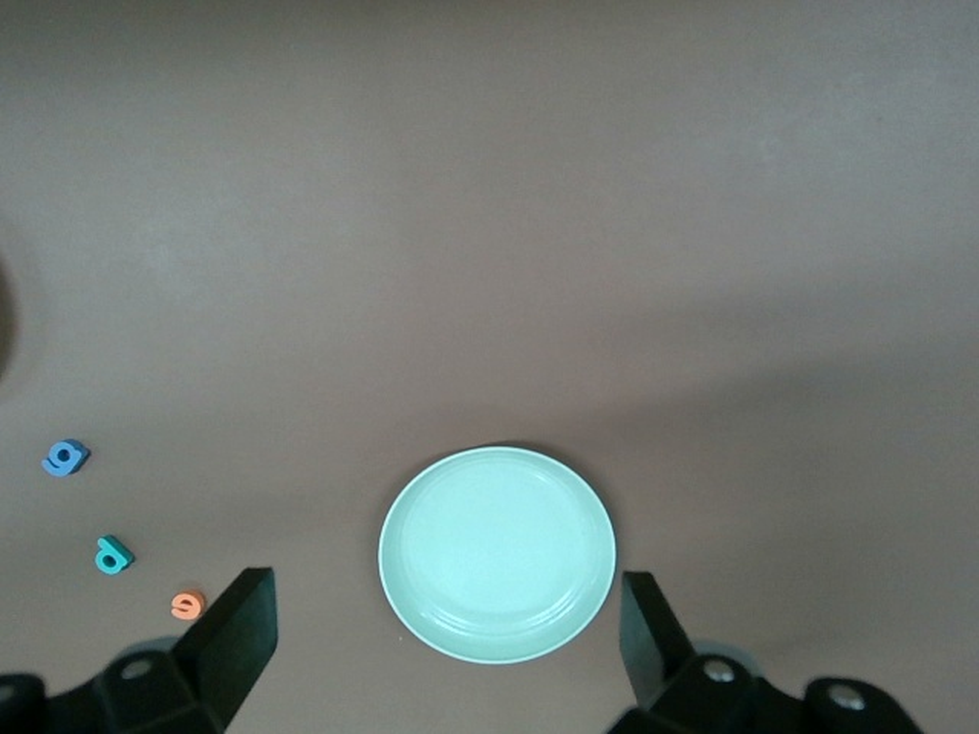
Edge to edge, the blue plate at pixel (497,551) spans 19.7 cm.
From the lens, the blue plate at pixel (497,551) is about 51.6 cm away.
